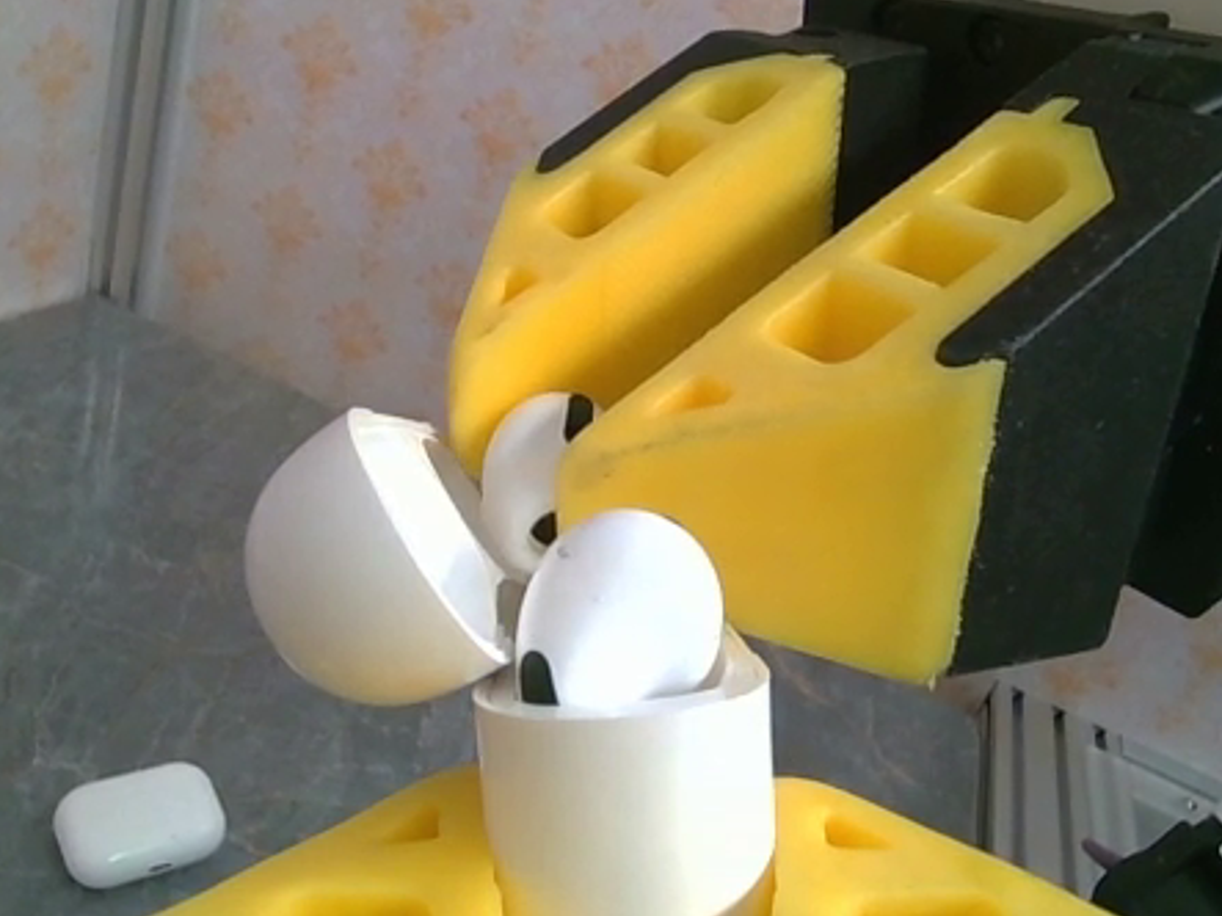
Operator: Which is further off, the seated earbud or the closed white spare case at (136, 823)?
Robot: The closed white spare case lies farther out.
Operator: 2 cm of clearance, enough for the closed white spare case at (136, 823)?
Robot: No.
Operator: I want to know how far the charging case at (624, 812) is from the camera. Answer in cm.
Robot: Estimated at 6.7 cm.
